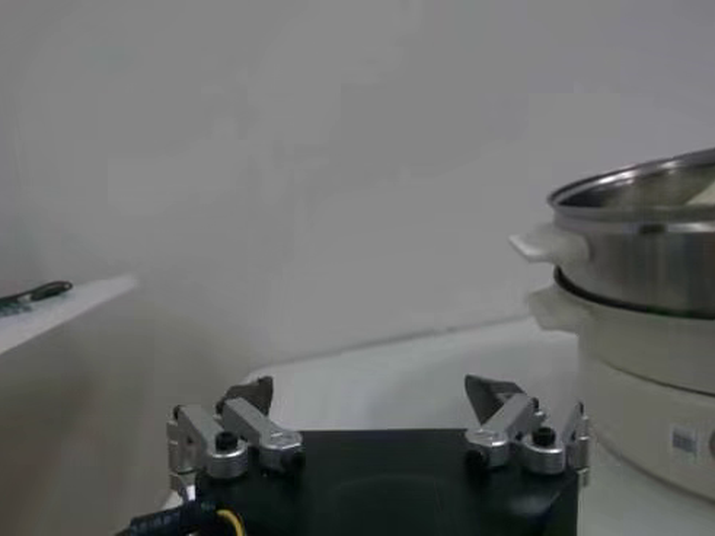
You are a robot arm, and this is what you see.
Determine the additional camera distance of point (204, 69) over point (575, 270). 31.2 centimeters
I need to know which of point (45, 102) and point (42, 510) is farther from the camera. point (42, 510)
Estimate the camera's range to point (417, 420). 53.6 centimeters
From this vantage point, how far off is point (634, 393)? 36.4 centimeters
